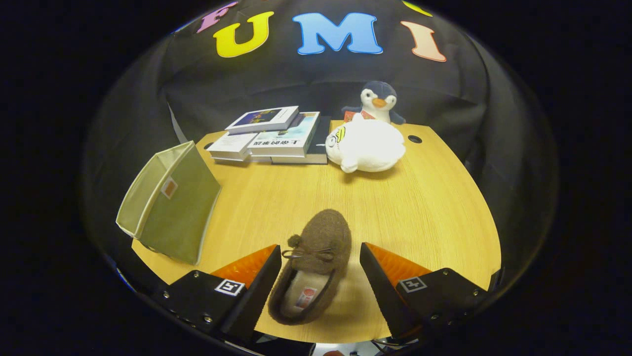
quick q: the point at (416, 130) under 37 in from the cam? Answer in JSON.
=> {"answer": true}
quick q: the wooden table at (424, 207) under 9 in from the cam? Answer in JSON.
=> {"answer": false}
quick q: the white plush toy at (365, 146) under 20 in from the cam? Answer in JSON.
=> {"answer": true}
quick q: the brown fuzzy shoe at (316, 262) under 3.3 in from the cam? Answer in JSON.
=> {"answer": false}
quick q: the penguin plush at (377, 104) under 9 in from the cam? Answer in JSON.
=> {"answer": false}
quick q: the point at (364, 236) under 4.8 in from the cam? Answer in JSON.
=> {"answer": false}
